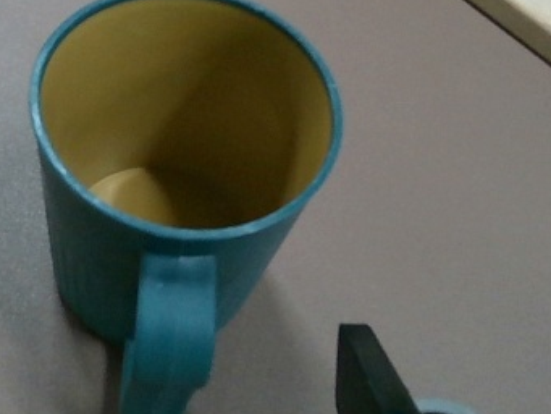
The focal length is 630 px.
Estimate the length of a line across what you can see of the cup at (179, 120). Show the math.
Actual size ≈ 11.8 cm
Edges: (68, 309), (249, 3)
Size in pixels = √((249 − 68)² + (309 − 3)²) = 356 px
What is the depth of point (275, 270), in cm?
24.2
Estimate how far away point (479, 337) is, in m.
0.237
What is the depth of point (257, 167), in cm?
22.8
